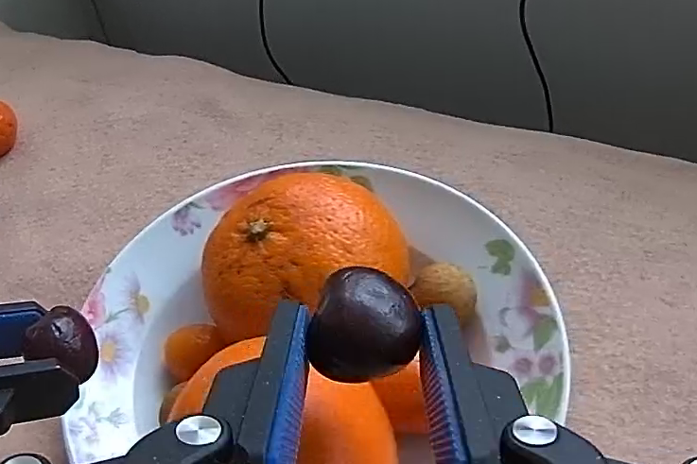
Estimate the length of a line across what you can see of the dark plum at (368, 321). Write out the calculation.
Physical size ≈ 2.4 cm
Endpoints: (353, 382), (382, 271)
Apparent size = √((382 - 353)² + (382 - 271)²) = 115 px
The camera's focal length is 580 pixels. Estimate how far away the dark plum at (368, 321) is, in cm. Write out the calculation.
Depth = focal length · physical size / apparent size = 580 · 2.4 / 115 = 12.1 cm
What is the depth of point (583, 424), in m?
0.18
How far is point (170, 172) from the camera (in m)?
0.30
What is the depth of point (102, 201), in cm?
29.1
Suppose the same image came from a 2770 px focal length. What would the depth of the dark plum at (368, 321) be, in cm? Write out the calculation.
Depth = focal length · physical size / apparent size = 2770 · 2.4 / 115 = 57.8 cm
